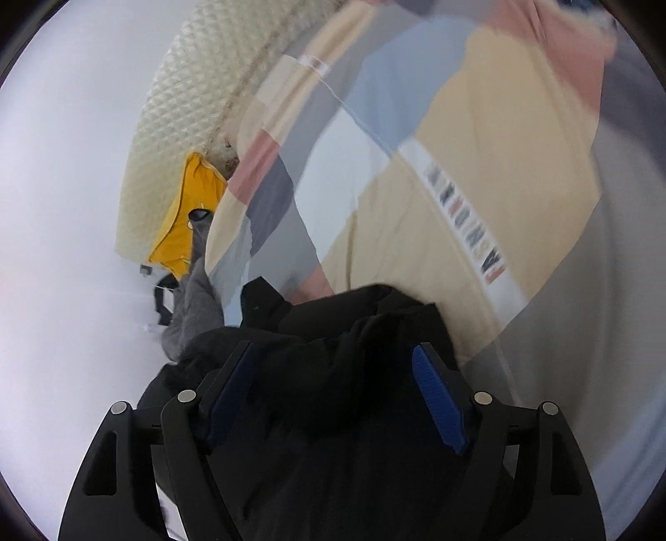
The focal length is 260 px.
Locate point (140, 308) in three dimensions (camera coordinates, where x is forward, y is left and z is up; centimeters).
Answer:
(139.6, 128.9, -21.5)

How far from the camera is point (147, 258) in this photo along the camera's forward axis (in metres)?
1.121

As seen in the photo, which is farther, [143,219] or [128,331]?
[128,331]

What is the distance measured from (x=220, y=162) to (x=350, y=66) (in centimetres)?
72.7

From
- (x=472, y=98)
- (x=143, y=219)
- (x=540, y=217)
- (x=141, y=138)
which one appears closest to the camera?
(x=540, y=217)

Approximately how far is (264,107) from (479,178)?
24.52 inches

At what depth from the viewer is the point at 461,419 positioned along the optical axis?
62 mm

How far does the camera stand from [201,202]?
2.702ft

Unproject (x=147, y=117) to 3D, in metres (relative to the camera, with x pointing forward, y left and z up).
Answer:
(0.651, 0.697, 0.612)

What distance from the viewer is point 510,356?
0.141 metres

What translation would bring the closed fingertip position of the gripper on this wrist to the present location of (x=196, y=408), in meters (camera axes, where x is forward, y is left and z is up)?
(-0.062, 0.044, -0.006)

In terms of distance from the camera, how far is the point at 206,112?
725mm

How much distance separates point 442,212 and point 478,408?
19.5 cm

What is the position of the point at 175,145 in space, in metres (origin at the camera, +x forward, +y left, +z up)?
(0.781, 0.605, 0.518)

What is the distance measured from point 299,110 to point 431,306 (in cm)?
47.7

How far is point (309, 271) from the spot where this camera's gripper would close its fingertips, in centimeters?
25.0

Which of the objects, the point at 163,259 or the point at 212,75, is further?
the point at 163,259

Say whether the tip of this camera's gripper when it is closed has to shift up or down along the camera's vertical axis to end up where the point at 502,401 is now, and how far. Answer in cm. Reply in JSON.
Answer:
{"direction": "down", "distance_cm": 5.3}

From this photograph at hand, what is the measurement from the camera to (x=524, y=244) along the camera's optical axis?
0.149 meters

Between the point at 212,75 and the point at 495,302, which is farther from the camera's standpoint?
the point at 212,75

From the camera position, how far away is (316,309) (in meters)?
0.273

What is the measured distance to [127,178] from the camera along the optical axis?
0.794 m

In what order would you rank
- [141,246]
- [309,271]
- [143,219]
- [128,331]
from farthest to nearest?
[128,331] > [141,246] > [143,219] > [309,271]

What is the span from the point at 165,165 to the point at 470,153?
42.50 inches

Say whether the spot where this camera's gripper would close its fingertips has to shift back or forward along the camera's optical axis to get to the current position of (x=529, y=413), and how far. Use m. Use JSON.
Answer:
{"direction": "back", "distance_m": 0.070}

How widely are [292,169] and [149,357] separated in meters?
1.513

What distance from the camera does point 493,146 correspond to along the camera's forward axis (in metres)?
0.175
